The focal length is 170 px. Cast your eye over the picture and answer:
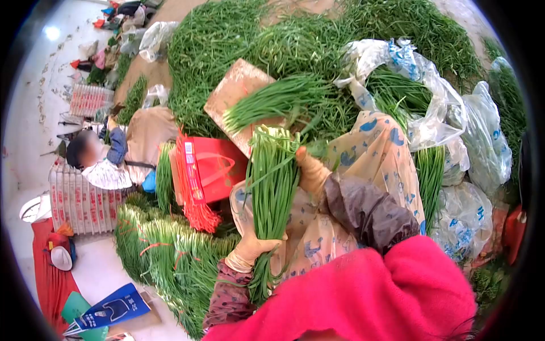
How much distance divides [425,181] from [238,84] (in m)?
0.88

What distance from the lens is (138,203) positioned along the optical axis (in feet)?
3.67

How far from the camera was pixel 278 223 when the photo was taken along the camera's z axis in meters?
0.37

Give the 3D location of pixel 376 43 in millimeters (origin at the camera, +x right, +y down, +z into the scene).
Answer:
(474, -559, 485)

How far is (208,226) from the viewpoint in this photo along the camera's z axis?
659mm

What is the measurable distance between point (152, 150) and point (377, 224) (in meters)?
1.25

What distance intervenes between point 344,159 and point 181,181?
0.64m

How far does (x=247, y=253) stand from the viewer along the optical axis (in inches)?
13.32

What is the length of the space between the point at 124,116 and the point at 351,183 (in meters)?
2.58

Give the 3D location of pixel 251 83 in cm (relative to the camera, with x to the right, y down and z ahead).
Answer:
(-7.2, -39.1, 69.3)

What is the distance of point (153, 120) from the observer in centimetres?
96.2

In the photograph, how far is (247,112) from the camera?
2.147 feet

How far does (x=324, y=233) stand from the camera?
1.088ft

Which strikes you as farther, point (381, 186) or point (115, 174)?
point (115, 174)

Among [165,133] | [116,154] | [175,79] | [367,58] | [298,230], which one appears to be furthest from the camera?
[175,79]

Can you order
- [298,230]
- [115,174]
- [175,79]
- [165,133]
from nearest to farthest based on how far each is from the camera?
[298,230], [115,174], [165,133], [175,79]

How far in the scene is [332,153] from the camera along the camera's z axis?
47.6cm

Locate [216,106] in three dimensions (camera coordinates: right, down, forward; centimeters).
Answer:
(-24.7, -32.0, 77.6)

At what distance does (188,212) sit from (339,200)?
23.59 inches

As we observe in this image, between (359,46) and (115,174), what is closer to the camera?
(359,46)

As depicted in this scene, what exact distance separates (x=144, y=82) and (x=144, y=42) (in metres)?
0.63

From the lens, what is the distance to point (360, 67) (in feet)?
1.74

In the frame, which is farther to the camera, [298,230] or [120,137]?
[120,137]
